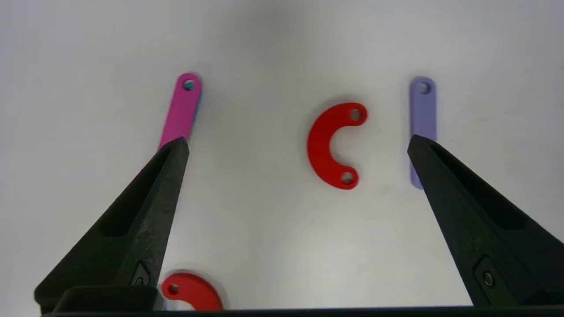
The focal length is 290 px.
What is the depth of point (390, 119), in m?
0.227
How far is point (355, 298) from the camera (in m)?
0.233
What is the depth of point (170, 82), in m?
0.235
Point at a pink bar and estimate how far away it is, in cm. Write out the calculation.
Pixel: (183, 110)
Edges: (169, 109), (194, 116)
Size in pixels = sqrt((194 - 169)**2 + (116 - 109)**2) = 26 px
Physical size ~ 2.1 cm
Distance = focal length * physical size / size in pixels = 290 * 2.1 / 26 = 23.4 cm
